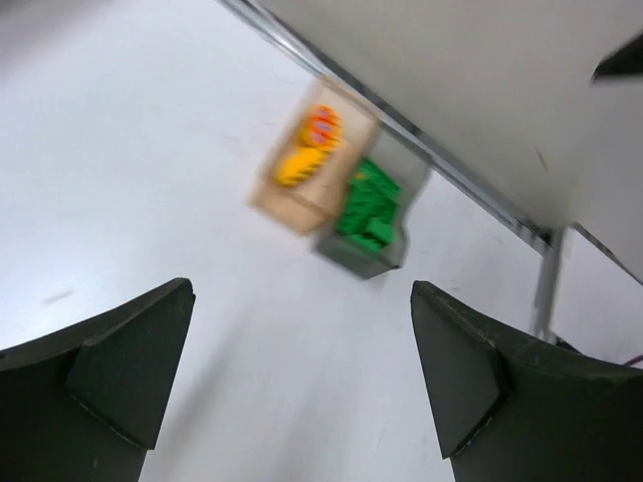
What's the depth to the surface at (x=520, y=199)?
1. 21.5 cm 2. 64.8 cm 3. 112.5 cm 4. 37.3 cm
2
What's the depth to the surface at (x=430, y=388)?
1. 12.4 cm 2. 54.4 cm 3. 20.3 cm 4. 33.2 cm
1
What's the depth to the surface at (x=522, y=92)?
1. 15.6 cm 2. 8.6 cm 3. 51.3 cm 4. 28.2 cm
3
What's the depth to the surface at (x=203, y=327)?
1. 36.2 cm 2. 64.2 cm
1
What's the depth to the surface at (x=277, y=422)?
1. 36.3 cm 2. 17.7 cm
1
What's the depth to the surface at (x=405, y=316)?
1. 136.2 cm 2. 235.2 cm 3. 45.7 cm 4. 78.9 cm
3
